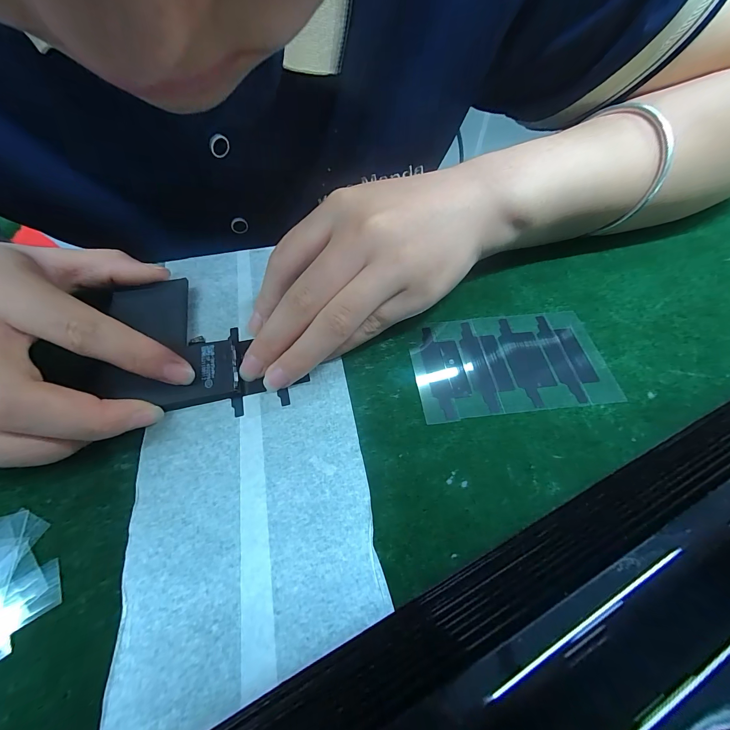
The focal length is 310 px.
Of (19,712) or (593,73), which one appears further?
(593,73)

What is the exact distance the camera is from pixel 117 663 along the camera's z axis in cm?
9.9

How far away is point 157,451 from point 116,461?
16 millimetres

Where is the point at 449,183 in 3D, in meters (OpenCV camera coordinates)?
(0.041, -0.089, 0.153)

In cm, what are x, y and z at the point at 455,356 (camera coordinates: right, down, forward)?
(4.6, -0.4, 15.9)

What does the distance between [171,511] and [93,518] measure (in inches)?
1.17

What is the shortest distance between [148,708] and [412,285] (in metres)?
0.17

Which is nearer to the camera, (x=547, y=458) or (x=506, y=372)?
(x=547, y=458)

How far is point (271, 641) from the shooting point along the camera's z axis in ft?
0.33

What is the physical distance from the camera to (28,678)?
9.7 cm

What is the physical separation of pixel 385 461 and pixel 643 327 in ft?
0.51

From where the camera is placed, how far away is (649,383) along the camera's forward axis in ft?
0.49

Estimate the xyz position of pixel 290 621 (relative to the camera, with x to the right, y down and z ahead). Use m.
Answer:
(-0.025, 0.085, 0.104)

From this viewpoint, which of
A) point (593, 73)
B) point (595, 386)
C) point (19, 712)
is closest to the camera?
point (19, 712)

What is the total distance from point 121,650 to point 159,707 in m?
0.02

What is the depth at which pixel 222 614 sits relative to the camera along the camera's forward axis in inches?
4.14

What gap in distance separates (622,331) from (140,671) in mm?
245

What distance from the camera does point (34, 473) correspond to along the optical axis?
130 millimetres

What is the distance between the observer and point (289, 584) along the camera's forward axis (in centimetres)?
11.0

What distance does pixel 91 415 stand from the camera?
0.385 feet

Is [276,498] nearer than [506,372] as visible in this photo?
Yes

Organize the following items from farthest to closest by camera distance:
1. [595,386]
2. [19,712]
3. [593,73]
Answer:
1. [593,73]
2. [595,386]
3. [19,712]

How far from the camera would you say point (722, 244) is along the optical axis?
0.20 meters
